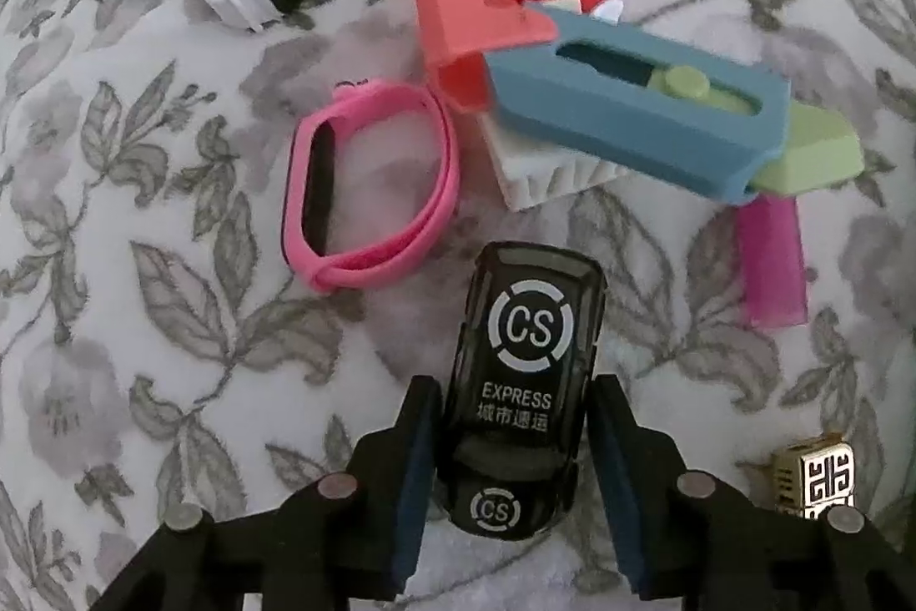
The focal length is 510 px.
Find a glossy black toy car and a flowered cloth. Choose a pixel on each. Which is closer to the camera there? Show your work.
Glossy black toy car: pixel (509, 441), depth: about 10.2 cm
Flowered cloth: pixel (83, 335), depth: about 14.4 cm
Compare the depths: 10.2 < 14.4
Closer to the camera: glossy black toy car
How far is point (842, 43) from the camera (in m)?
0.156
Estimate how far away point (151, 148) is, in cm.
15.8
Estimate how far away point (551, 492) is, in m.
0.102
